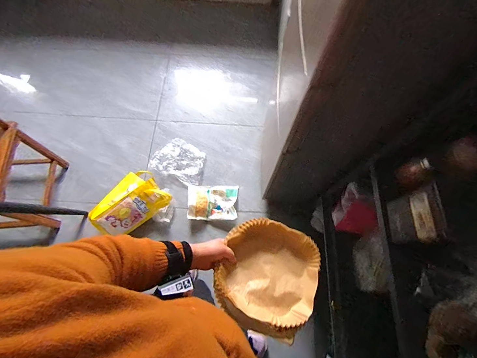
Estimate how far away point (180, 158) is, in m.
1.480
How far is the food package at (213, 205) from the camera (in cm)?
140.9
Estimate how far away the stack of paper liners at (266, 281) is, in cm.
55.2
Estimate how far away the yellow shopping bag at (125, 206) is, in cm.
132.8
